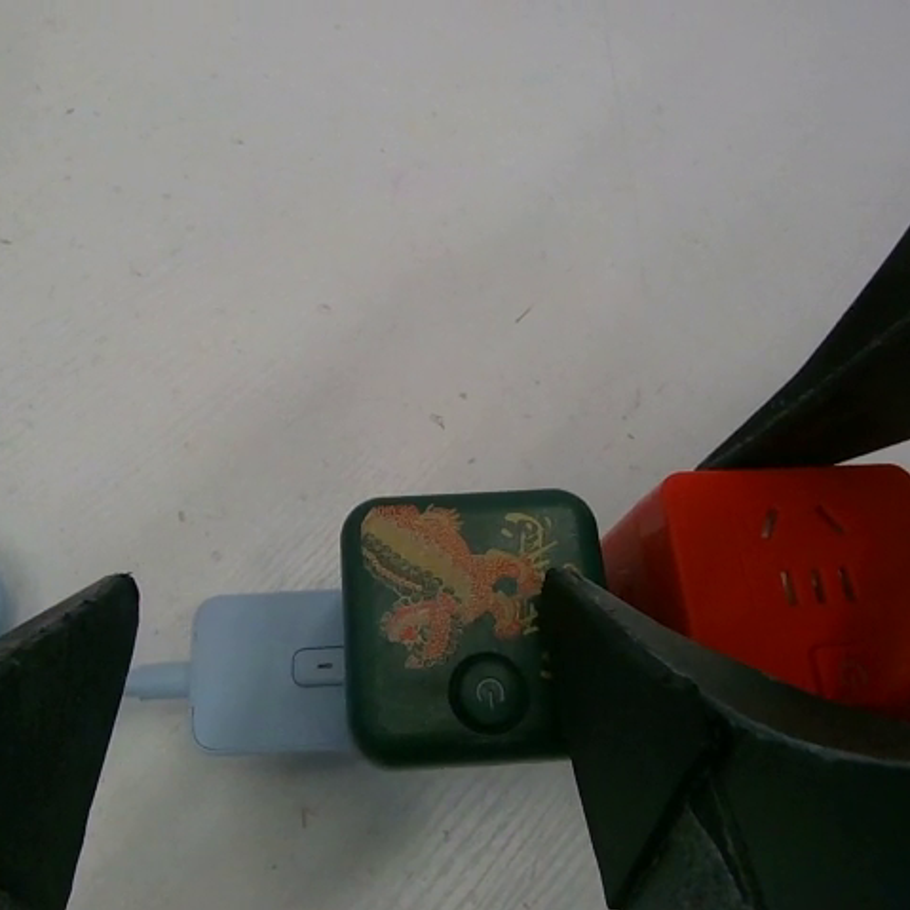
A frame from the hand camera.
Is my hand nearer to the red cube adapter at x=808, y=574 or to the dark green cube adapter at x=443, y=570? The dark green cube adapter
